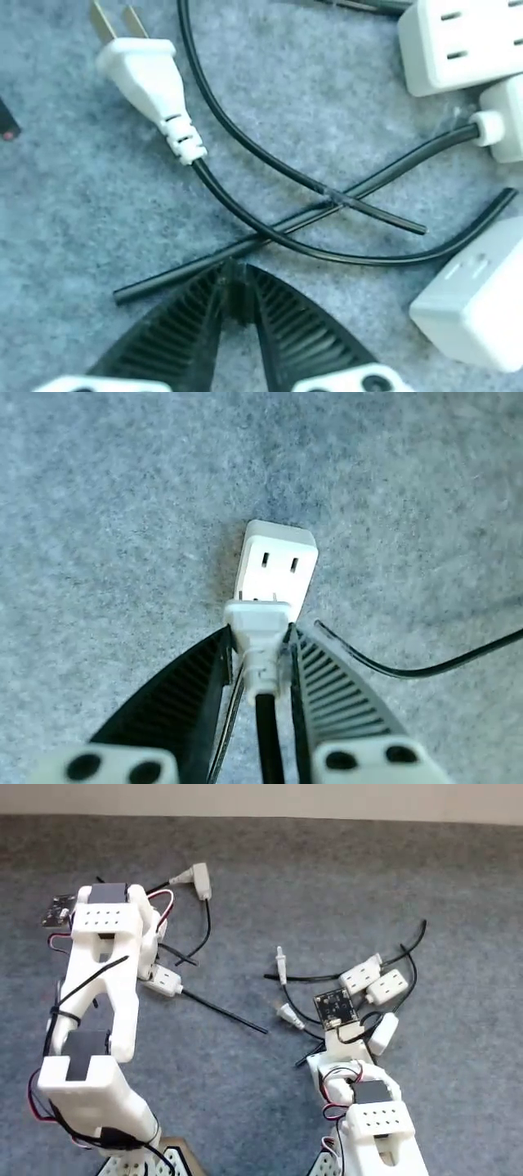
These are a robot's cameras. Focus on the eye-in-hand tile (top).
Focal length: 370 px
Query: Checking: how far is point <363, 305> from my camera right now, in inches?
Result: 4.8 in
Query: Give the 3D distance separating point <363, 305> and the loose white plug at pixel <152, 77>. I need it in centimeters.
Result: 9.7 cm
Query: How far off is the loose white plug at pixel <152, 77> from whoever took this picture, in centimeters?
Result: 10.7 cm
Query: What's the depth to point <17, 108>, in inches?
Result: 4.6 in
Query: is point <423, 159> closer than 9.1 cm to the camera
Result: No
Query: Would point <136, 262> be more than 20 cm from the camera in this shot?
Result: No
